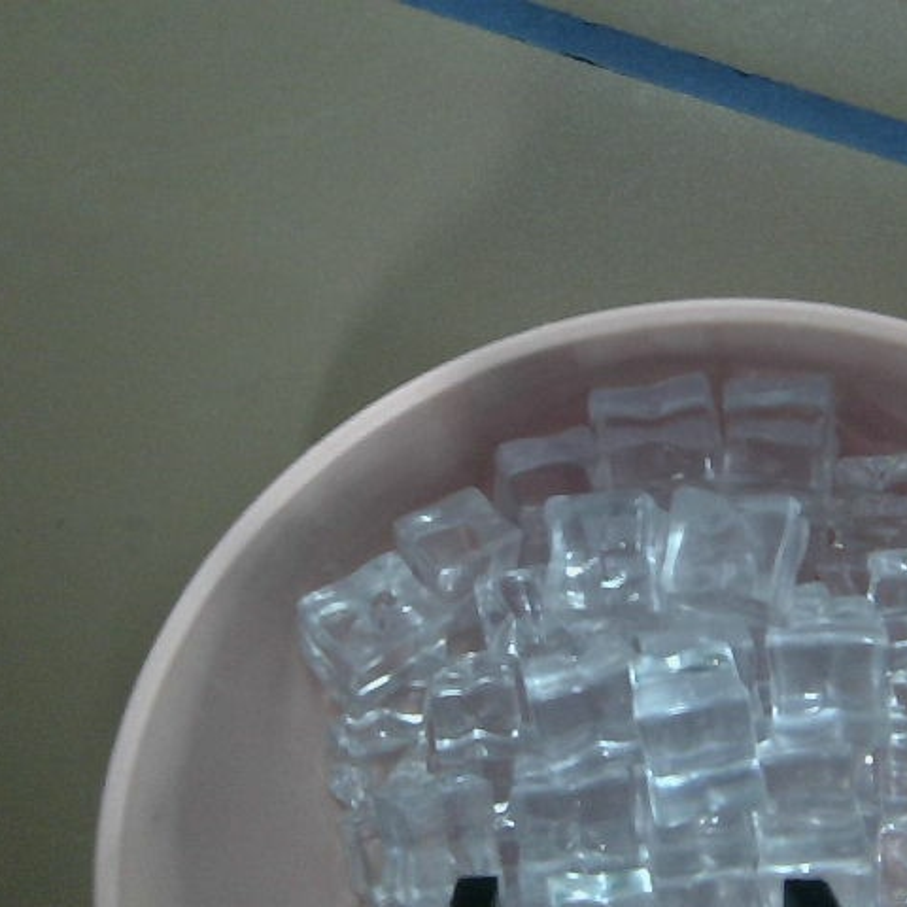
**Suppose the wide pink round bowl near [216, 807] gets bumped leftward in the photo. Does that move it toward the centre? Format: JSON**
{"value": "no"}

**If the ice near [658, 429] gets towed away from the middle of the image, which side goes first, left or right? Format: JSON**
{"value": "right"}

